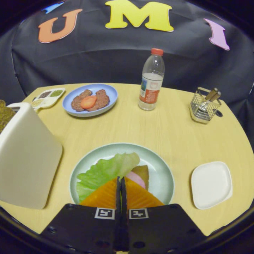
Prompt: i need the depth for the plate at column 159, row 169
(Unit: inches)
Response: Estimated at 8.8 inches.

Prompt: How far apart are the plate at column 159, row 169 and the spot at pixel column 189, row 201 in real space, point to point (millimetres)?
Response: It's about 137 millimetres.

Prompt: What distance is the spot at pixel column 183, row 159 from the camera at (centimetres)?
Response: Looks like 26.1 centimetres.

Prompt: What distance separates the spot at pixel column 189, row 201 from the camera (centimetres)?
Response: Roughly 17.8 centimetres.

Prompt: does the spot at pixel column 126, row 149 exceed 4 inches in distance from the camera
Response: yep

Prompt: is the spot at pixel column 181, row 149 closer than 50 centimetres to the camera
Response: yep

